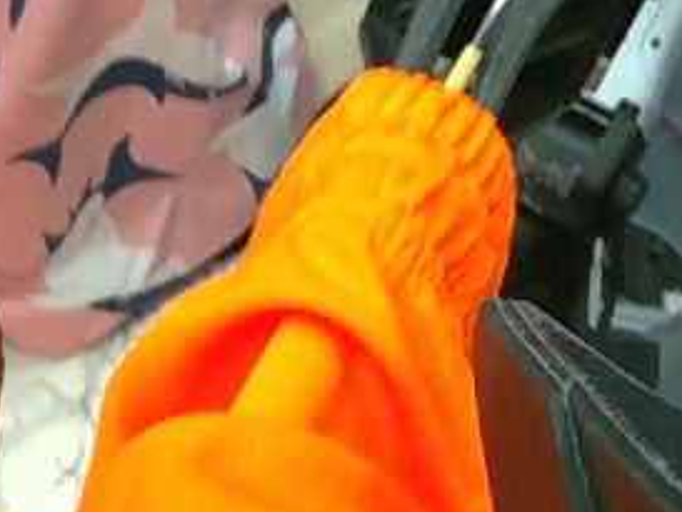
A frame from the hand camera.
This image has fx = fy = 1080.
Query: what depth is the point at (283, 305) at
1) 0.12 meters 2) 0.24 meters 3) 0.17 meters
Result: 3
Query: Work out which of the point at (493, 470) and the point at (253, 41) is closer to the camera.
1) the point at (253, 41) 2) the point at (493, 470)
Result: 2
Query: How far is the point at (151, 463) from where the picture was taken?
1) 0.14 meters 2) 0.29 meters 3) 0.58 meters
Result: 1
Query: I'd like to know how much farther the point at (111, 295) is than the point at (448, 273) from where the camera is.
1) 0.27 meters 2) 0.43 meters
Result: 2
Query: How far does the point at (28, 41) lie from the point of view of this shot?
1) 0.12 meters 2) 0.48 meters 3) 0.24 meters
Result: 2
